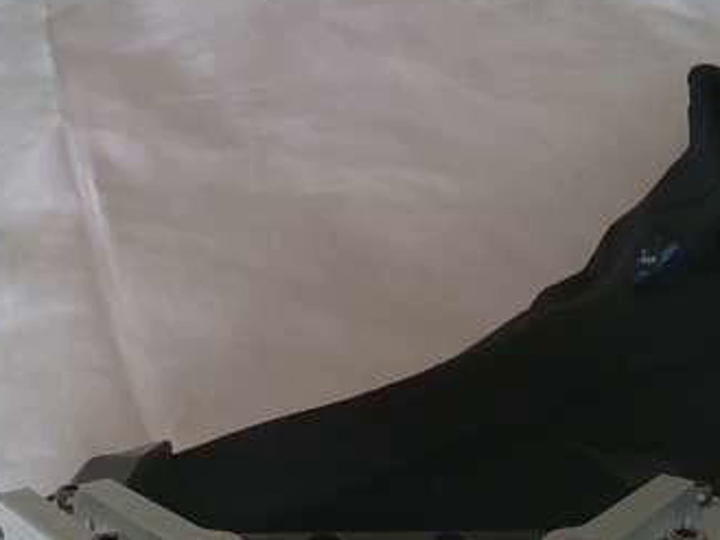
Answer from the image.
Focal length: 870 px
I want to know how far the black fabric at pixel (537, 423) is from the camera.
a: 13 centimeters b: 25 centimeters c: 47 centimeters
b
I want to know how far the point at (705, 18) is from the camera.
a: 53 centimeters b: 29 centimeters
a
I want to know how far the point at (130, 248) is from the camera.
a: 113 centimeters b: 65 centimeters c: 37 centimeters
c
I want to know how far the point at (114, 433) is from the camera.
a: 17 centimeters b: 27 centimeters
b
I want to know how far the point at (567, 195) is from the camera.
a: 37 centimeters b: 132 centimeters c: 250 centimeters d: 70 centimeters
a
